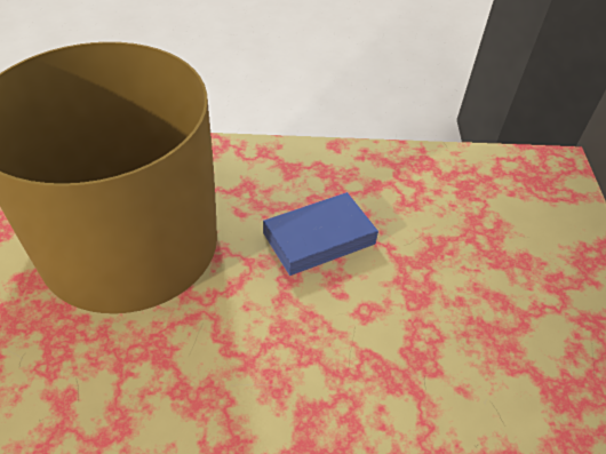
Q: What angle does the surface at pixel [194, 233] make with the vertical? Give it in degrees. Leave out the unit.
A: 2
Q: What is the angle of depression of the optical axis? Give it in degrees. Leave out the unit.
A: 47
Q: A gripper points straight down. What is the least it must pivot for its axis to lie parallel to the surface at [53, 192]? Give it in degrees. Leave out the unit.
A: 0
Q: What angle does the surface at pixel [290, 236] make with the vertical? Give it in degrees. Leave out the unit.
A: 90
